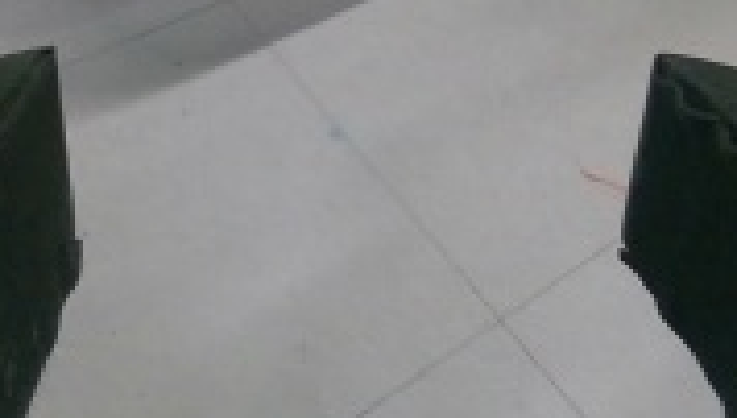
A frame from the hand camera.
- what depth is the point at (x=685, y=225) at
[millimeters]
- 100 millimeters.
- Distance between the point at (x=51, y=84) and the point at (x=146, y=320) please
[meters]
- 0.059 meters.
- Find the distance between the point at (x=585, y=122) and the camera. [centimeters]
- 19.4 centimeters.
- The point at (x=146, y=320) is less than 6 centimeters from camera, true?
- Nope.
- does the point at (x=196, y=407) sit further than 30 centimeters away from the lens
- Nope.
